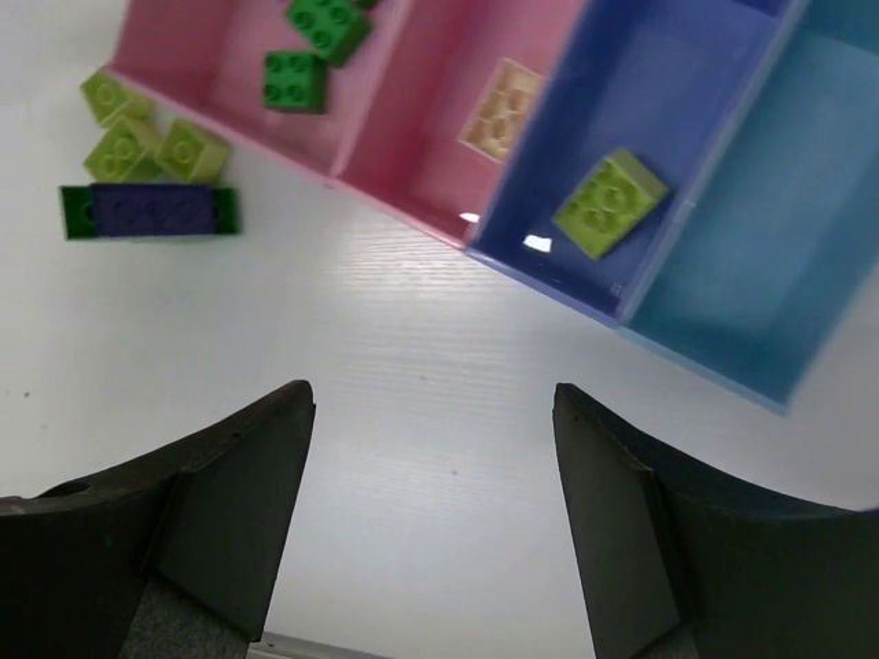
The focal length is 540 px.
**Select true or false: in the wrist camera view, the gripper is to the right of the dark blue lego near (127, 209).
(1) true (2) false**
(1)

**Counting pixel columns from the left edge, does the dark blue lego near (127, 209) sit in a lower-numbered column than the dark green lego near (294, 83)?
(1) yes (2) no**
(1)

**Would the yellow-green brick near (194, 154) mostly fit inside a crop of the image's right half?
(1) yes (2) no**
(2)

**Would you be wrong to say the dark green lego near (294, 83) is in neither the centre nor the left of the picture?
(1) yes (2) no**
(1)

